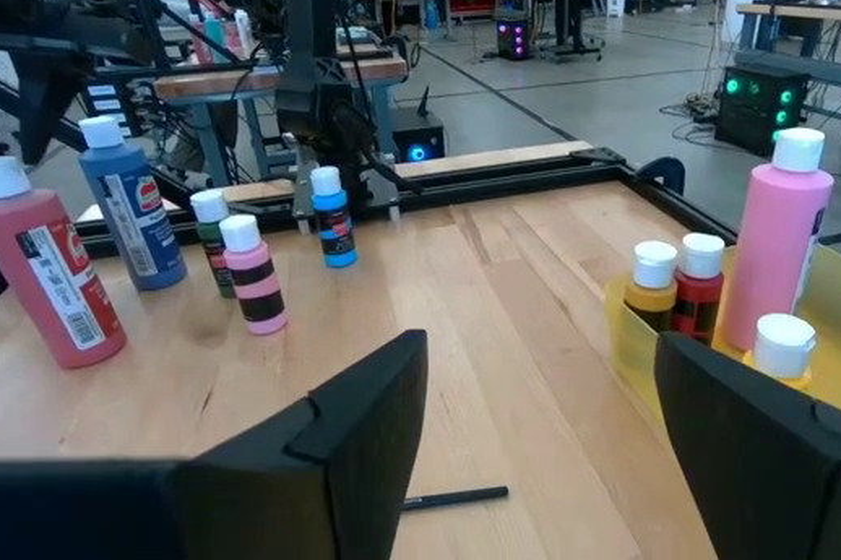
Input: Can u tell how long the blue paint bottle near (116, 168) is
Report lengths in centimetres. A rough figure will do. Answer in a sentence.
Output: Measured along its longest side, the blue paint bottle near (116, 168) is about 16 cm.
Input: Looking at this photo, is the pink bottle near (789, 187) or the blue paint bottle near (116, 168) farther from where the picture was taken? Answer in a sentence.
Output: Between the pink bottle near (789, 187) and the blue paint bottle near (116, 168), the more distant from the lens is the blue paint bottle.
